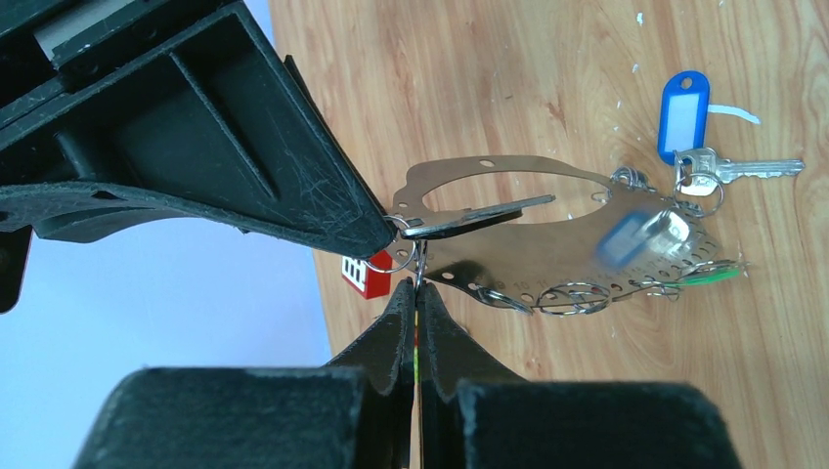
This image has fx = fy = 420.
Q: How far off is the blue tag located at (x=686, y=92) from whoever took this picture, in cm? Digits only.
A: 21.4
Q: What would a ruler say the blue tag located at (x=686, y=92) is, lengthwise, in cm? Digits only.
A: 4.0
